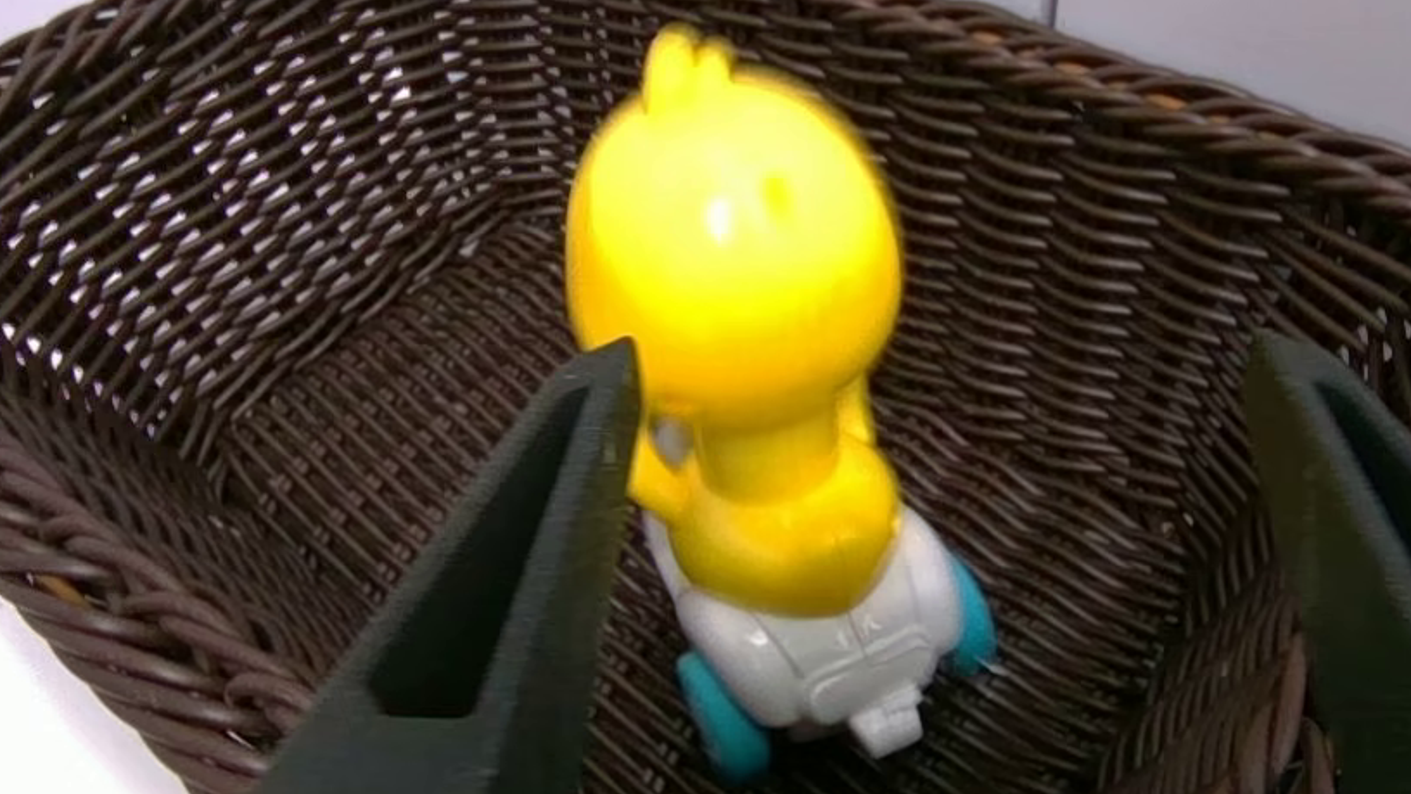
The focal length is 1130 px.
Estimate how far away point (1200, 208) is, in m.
0.22
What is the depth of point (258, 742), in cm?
13.9
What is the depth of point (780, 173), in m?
0.17
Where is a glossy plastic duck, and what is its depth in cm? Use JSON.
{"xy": [735, 243], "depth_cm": 17.0}
